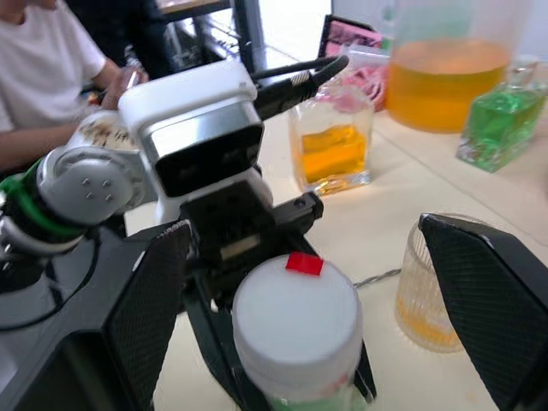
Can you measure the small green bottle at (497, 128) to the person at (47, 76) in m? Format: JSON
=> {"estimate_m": 1.051}
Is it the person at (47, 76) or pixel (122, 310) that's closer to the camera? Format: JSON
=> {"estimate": "pixel (122, 310)"}
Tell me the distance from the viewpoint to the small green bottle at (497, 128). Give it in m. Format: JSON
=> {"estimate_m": 0.406}
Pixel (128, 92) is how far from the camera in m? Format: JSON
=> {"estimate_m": 0.116}
